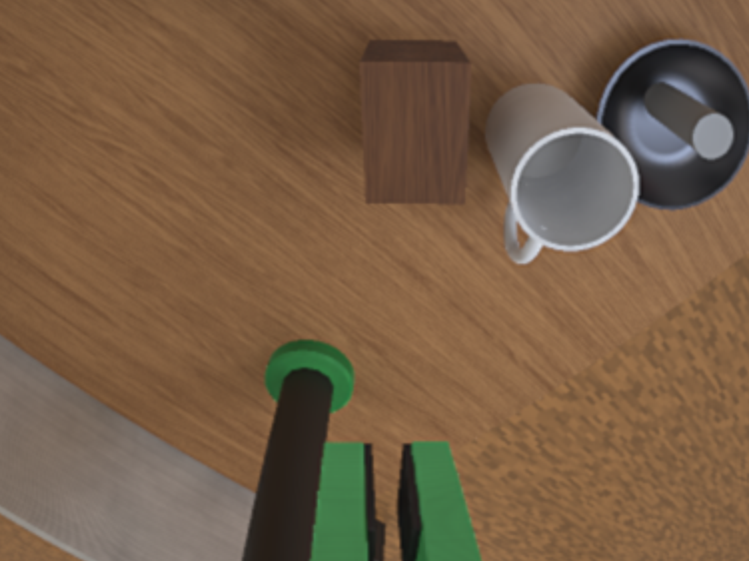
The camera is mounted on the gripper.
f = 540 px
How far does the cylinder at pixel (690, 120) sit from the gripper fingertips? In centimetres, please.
About 30.7cm.
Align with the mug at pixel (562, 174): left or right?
From what I can see, right.
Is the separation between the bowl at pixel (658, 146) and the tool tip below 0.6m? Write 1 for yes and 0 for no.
1
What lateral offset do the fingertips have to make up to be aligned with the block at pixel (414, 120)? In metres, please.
My estimate is 0.030m to the right.
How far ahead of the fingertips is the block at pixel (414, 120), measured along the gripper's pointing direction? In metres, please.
0.220m or so.
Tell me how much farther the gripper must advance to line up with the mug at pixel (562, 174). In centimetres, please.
29.9cm ahead.
